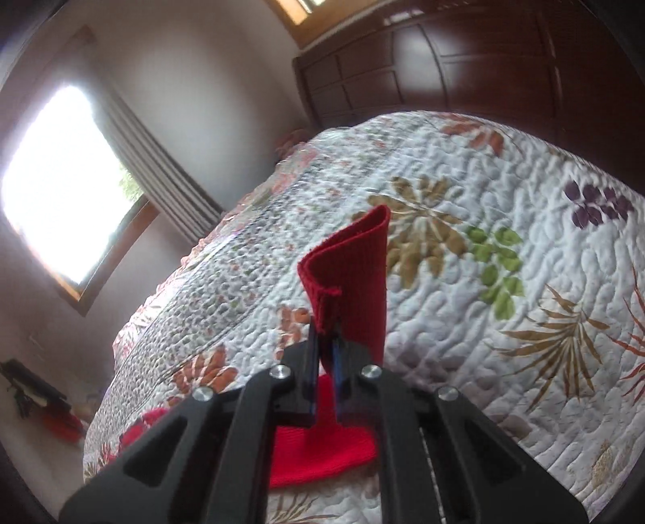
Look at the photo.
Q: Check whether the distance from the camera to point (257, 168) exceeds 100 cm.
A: yes
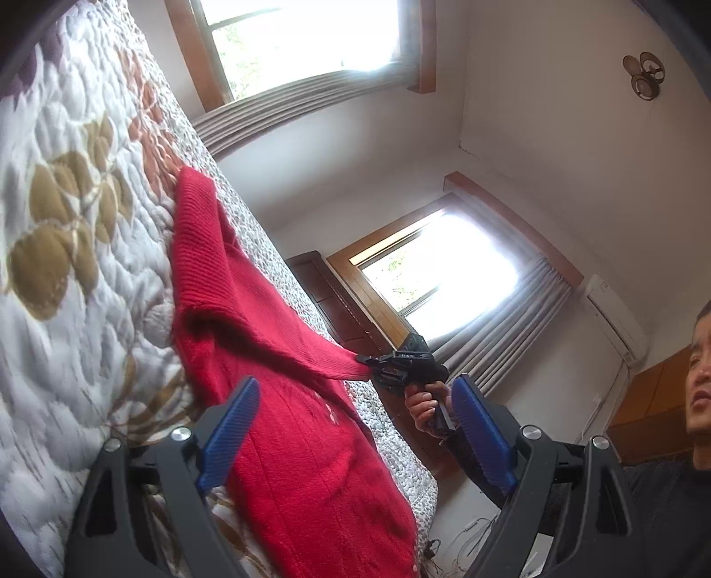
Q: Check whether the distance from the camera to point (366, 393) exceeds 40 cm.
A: yes
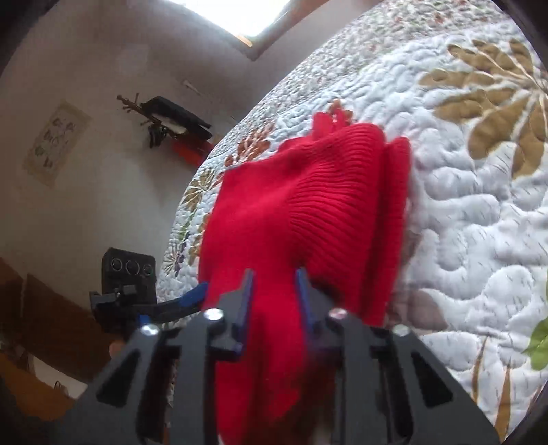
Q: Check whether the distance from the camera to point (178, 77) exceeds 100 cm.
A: yes
